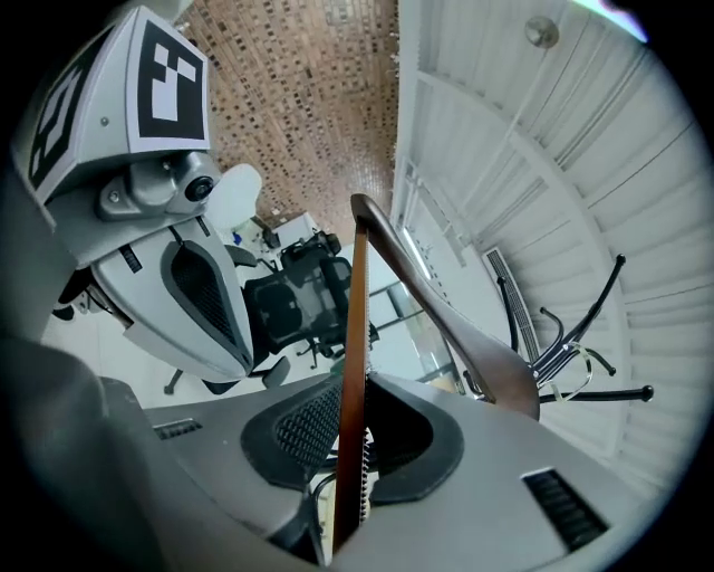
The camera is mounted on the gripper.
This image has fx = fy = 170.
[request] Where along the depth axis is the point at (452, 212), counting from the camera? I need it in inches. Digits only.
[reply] 112.1
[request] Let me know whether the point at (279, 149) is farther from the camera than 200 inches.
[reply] no
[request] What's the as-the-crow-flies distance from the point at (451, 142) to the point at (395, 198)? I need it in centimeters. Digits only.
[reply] 227.6
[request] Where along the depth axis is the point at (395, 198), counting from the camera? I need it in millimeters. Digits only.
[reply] 4339
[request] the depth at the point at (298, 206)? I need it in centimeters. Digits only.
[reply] 328.6
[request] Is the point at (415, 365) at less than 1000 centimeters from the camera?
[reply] yes
